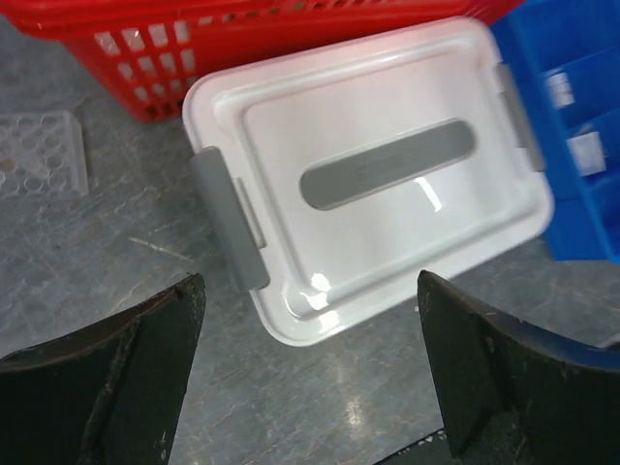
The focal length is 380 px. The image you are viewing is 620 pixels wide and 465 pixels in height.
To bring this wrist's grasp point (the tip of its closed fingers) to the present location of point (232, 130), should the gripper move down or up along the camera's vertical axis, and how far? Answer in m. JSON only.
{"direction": "up", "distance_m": 0.095}

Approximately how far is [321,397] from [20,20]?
410mm

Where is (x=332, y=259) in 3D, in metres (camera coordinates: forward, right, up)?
(0.287, 0.013, -0.019)

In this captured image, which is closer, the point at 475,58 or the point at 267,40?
the point at 267,40

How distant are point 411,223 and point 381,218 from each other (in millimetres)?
27

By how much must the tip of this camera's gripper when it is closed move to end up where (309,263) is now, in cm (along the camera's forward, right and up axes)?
(13.3, -0.3, -0.3)

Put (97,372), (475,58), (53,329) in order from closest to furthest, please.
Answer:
1. (97,372)
2. (475,58)
3. (53,329)

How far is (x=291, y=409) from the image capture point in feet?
1.383

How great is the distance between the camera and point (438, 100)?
1.070 ft

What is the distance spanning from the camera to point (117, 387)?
3.23 inches

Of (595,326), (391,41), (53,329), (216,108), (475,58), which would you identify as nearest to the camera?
(216,108)

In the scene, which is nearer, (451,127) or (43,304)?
(451,127)

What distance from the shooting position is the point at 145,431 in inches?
3.77

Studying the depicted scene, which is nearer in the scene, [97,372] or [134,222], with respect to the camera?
[97,372]

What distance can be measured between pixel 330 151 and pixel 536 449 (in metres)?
0.247

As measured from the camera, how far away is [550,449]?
0.230 feet

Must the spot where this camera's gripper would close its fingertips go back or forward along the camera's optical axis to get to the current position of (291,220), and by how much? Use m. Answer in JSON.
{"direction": "forward", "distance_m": 0.132}

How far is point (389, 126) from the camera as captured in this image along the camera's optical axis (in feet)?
1.018

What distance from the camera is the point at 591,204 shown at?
0.457 meters

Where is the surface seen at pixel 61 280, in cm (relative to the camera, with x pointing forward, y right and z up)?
(37.2, -25.2, -4.6)

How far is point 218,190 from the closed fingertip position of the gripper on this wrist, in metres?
0.146

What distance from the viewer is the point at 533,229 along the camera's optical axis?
1.132 ft

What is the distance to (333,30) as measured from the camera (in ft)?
0.998

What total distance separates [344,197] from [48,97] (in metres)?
0.327

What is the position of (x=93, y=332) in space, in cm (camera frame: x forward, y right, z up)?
(8.8, -5.2, -2.3)

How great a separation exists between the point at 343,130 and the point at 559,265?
1.409ft

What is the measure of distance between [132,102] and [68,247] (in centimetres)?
16.2
